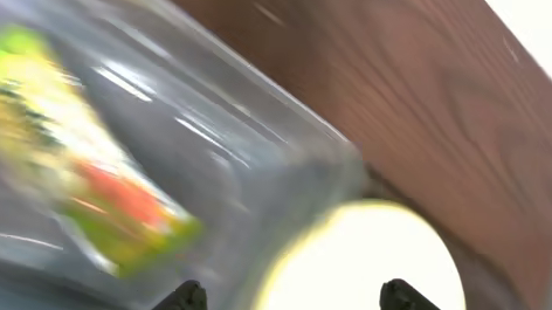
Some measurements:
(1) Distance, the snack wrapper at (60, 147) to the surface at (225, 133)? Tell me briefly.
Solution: Roughly 92 mm in a straight line.
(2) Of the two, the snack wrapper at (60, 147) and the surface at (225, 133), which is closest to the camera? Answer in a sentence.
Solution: I'd say the snack wrapper at (60, 147).
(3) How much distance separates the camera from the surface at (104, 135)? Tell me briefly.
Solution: Looks like 216 mm.
